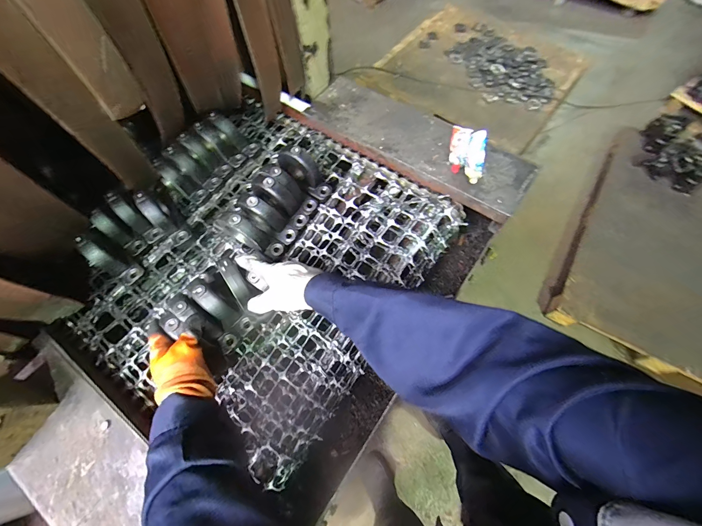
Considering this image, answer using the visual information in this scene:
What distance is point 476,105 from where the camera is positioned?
5.612 feet

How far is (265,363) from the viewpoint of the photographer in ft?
1.71

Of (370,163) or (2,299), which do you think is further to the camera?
(370,163)

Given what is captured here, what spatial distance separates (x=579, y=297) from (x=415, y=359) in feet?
4.05

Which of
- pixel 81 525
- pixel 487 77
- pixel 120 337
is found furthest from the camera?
pixel 487 77

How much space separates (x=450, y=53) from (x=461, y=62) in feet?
0.38

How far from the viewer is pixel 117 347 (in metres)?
0.53

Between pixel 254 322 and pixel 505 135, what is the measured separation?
168.2 centimetres

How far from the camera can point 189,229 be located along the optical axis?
0.62 meters

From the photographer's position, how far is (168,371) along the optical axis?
1.309 feet

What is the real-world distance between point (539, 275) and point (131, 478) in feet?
5.09

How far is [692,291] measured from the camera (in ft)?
3.88

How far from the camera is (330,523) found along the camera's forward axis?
3.571 ft

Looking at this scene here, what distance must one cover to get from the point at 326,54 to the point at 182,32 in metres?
0.31

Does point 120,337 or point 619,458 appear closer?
point 619,458

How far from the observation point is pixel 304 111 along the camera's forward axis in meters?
0.69

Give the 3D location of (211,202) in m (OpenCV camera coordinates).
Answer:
(-0.296, -0.129, 0.655)

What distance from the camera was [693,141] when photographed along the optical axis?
4.464ft

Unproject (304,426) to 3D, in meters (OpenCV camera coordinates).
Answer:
(-0.077, 0.271, 0.509)

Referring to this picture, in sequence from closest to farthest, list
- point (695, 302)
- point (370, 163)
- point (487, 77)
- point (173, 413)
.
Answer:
point (173, 413) < point (370, 163) < point (695, 302) < point (487, 77)

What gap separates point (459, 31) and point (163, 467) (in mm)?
2731

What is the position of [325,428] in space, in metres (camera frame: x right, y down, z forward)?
(-0.049, 0.317, 0.589)
